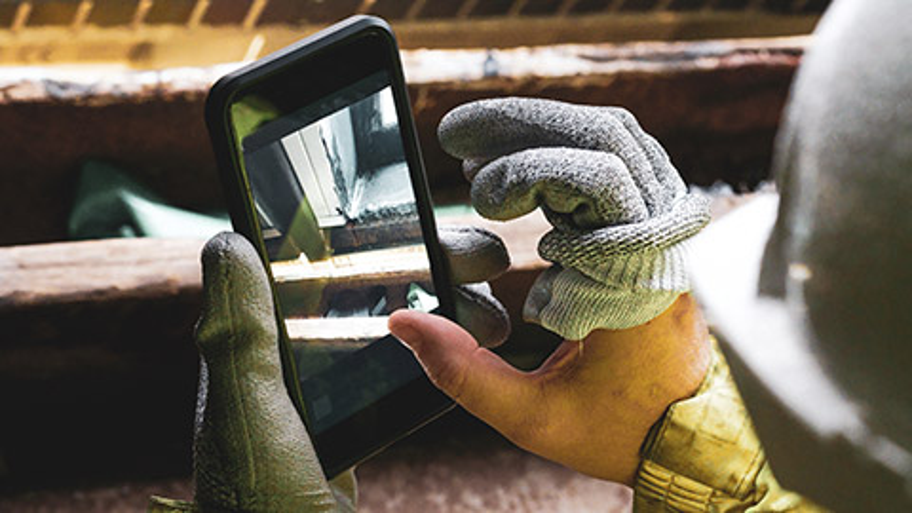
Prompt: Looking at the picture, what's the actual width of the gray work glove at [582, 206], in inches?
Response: Best guess: 3.9 inches.

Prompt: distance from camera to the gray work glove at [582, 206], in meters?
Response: It's roughly 0.437 meters from the lens.

